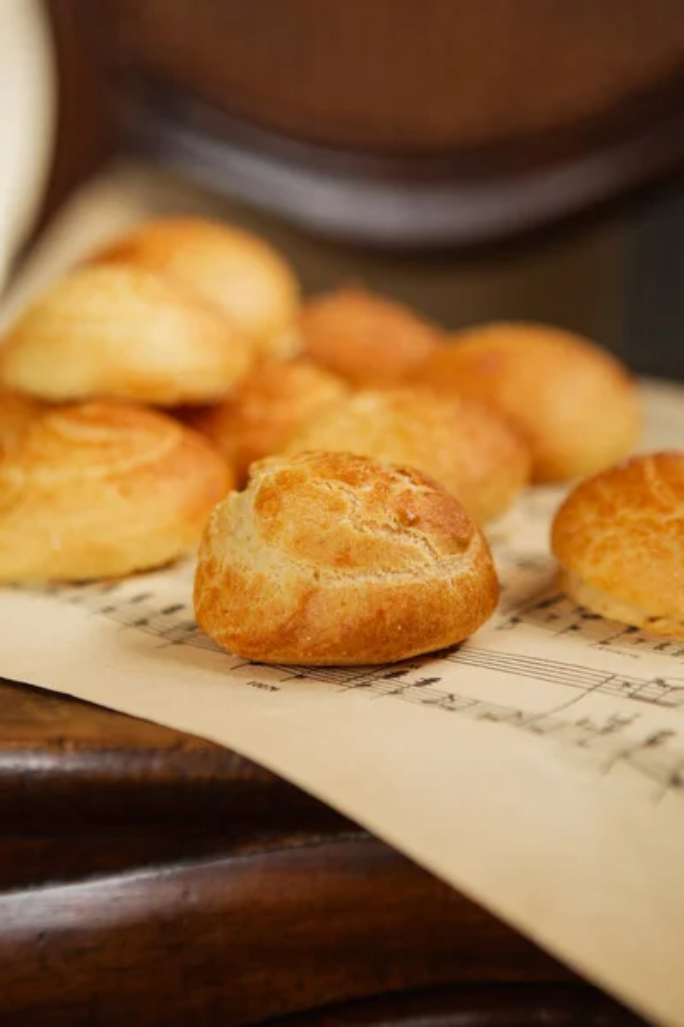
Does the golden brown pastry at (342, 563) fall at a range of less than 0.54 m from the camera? Yes
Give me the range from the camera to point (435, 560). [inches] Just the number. 12.2
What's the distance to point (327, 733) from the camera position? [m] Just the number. 0.280
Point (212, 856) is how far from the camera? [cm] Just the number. 27.5
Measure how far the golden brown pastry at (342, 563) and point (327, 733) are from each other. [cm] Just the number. 3.5
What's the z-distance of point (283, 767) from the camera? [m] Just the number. 0.273
